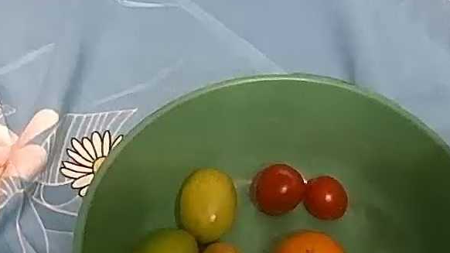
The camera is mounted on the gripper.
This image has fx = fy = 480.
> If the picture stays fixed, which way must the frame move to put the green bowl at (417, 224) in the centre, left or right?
right
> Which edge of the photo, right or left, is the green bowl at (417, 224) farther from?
left
